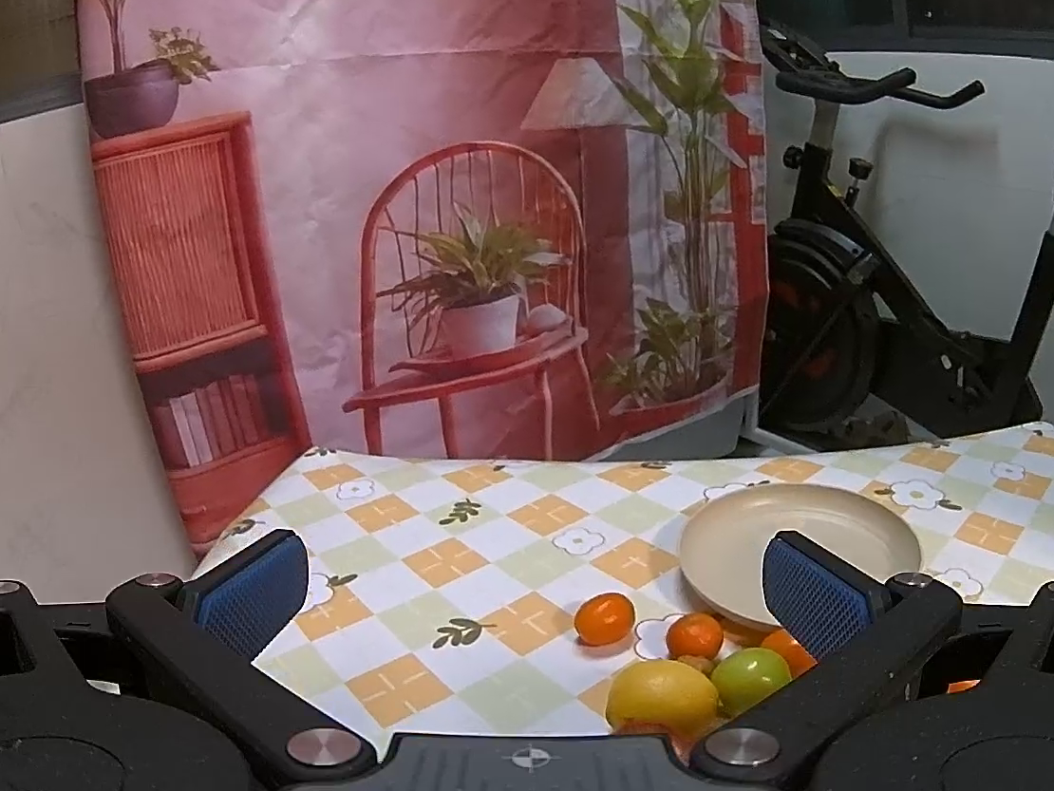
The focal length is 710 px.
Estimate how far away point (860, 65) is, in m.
1.530
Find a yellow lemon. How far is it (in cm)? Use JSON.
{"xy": [662, 693], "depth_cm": 36.3}
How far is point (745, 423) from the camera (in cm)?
165.2
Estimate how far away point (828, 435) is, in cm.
161.5
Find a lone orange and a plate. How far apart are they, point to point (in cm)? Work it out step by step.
Lone orange: pixel (605, 617), depth ≈ 46.4 cm
Plate: pixel (736, 544), depth ≈ 55.5 cm
Difference across the image ≈ 12.0 cm
Depth difference = 55.5 - 46.4 = 9.1 cm
Distance = √(difference across the image² + depth difference²) = √(12.0² + 9.1²) = 15.1 cm
